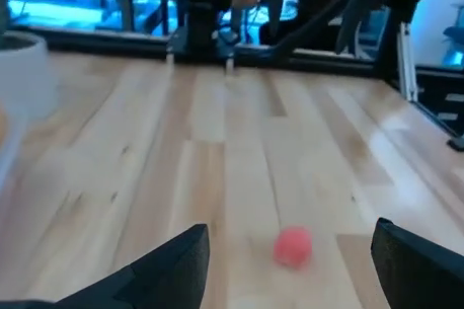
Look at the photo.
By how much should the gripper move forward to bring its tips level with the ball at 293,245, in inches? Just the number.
4.2

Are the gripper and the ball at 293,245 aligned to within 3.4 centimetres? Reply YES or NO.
NO

